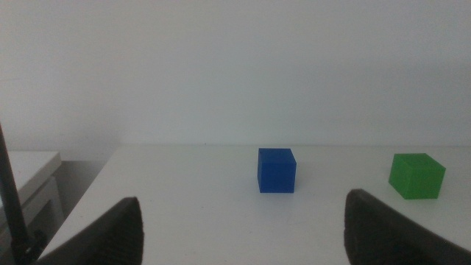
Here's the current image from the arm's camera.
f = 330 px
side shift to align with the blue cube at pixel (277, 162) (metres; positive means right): +0.057
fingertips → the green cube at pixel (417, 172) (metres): 0.427
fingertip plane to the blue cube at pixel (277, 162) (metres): 0.331
